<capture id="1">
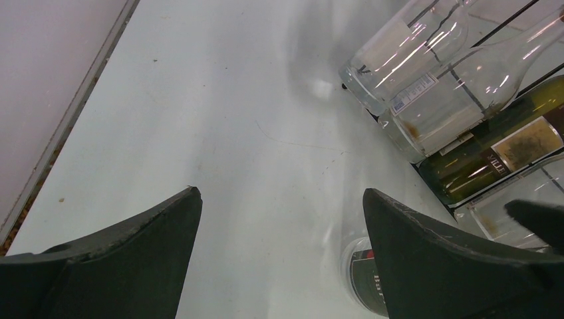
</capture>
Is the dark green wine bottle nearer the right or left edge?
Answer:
right
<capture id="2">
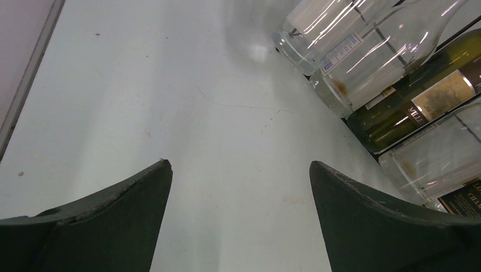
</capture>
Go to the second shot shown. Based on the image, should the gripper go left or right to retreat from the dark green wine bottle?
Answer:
left
